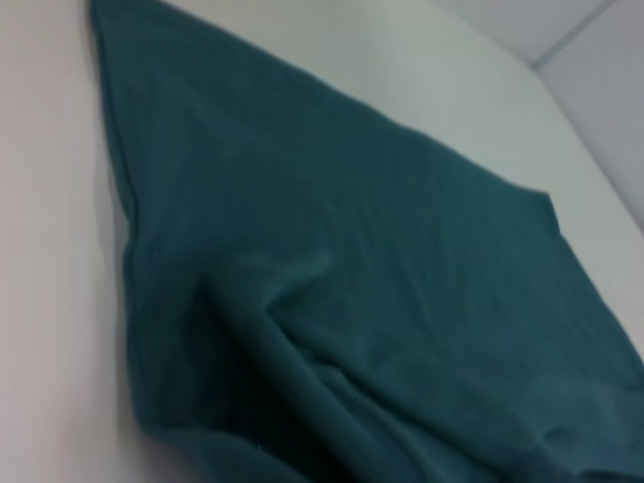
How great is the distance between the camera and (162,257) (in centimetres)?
27.3

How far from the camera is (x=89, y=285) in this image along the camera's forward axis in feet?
0.809

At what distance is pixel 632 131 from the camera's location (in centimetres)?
99.1

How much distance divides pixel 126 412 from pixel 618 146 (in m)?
0.987

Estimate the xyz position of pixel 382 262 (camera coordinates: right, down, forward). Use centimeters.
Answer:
(4.4, 1.1, 40.1)

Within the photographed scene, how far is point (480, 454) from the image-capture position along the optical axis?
1.134 feet

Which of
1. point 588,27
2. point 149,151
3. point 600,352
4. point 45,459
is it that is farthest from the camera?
point 588,27

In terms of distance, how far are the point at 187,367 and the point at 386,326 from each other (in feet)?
0.478

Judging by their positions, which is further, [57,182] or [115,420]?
[57,182]

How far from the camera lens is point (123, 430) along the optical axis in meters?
0.220

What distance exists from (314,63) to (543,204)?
322 millimetres

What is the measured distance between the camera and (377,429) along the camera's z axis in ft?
0.981

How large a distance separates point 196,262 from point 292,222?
8.8 centimetres

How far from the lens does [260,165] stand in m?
0.375

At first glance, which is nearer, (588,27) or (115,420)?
(115,420)

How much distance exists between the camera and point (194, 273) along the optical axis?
280mm

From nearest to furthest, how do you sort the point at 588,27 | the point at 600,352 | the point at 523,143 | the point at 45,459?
the point at 45,459 < the point at 600,352 < the point at 523,143 < the point at 588,27

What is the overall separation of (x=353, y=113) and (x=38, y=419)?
14.74 inches

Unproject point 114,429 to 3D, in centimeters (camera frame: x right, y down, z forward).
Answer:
(-7.1, 6.5, 21.8)

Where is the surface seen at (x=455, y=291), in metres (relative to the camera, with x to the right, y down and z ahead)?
(0.100, 0.033, 0.440)

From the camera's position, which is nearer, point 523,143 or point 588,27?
point 523,143

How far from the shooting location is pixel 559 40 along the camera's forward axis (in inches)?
43.73

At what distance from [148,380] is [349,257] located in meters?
0.174
